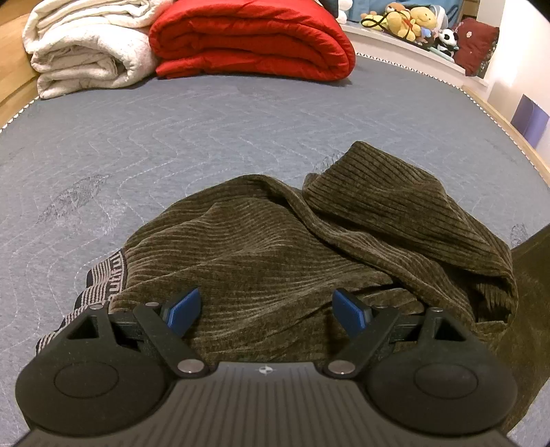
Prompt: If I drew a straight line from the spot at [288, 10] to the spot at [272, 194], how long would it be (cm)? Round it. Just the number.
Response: 59

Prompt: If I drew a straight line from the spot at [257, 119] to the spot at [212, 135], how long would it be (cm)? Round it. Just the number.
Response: 12

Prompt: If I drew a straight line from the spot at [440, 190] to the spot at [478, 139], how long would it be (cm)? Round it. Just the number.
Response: 74

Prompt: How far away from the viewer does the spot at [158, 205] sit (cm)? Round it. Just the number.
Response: 34

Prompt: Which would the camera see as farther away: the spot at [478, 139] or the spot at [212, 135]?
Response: spot at [478, 139]

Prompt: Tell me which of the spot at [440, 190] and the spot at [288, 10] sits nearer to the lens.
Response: spot at [440, 190]

